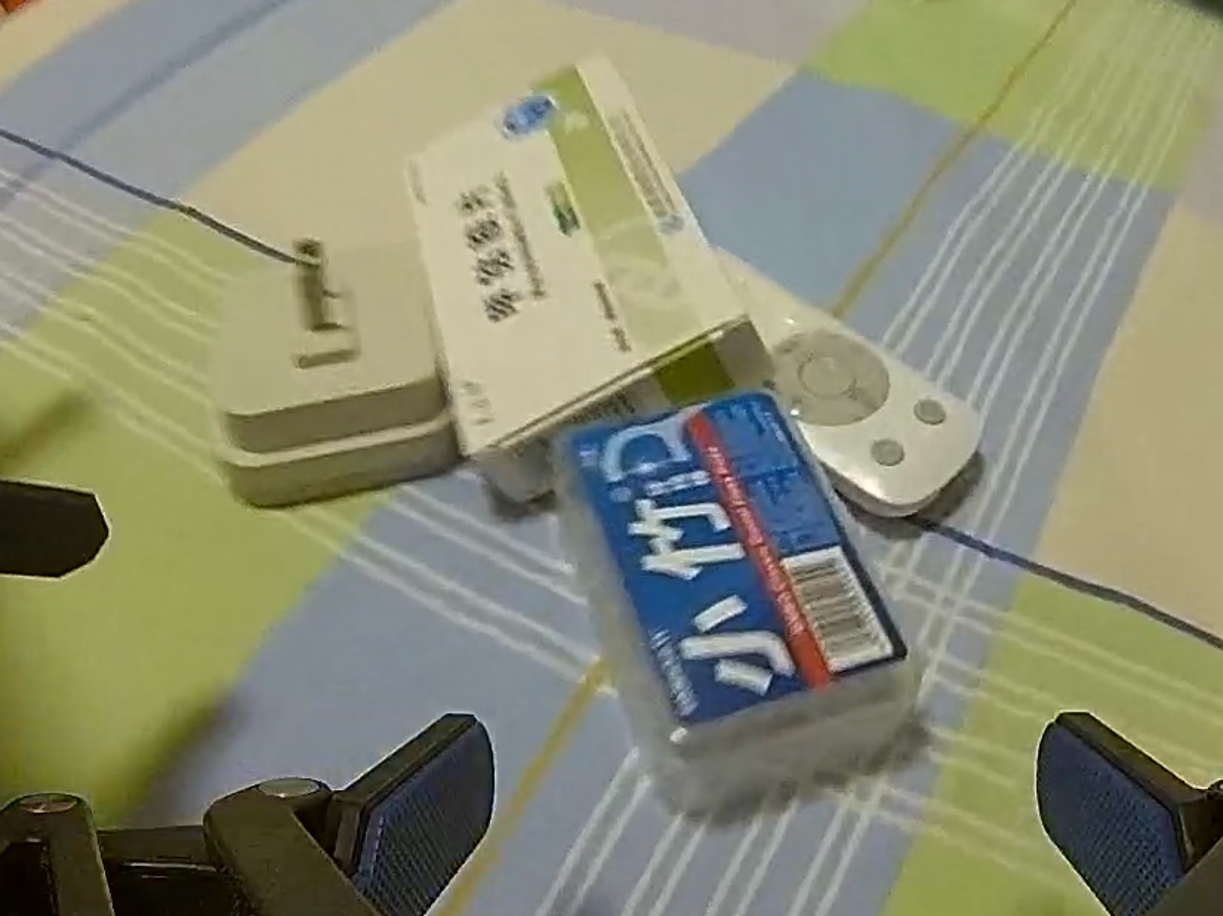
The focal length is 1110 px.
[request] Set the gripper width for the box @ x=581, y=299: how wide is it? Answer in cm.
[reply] Roughly 6.7 cm.
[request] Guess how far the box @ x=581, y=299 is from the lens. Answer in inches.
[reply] Estimated at 9.9 in.
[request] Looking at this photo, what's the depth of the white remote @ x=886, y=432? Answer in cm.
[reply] The depth is 26.1 cm.
